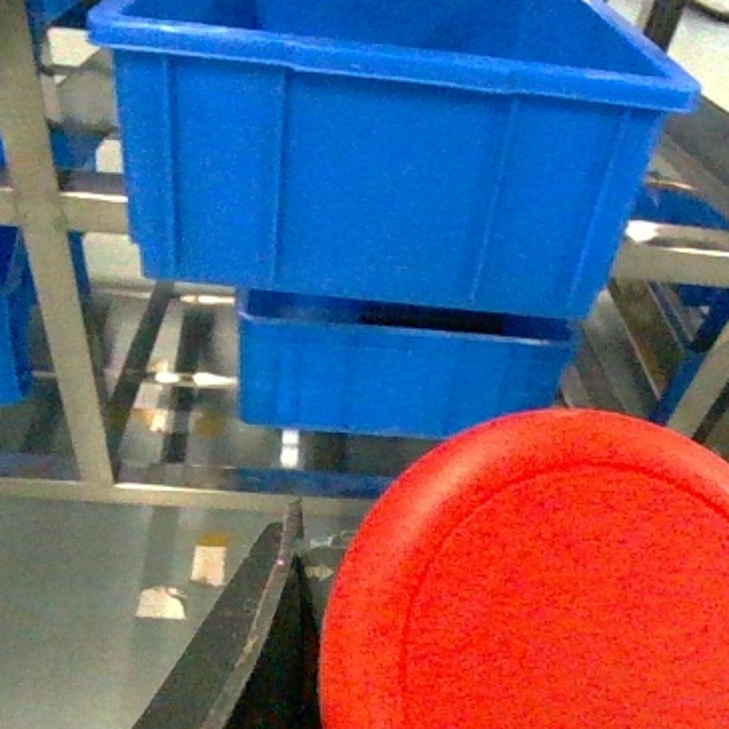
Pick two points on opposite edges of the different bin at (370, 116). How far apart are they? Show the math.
Physical size ~ 32.3 cm
Edge pixels: (119, 90), (653, 146)
Size in pixels = sqrt((653 - 119)**2 + (146 - 90)**2) = 537 px
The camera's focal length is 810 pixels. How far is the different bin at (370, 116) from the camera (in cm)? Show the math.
Depth = focal length * physical size / size in pixels = 810 * 32.3 / 537 = 48.7 cm
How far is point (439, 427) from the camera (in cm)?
105.7
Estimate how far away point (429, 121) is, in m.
0.481
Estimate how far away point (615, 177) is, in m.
0.509
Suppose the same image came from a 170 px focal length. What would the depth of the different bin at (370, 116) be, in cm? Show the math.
Depth = focal length * physical size / size in pixels = 170 * 32.3 / 537 = 10.2 cm
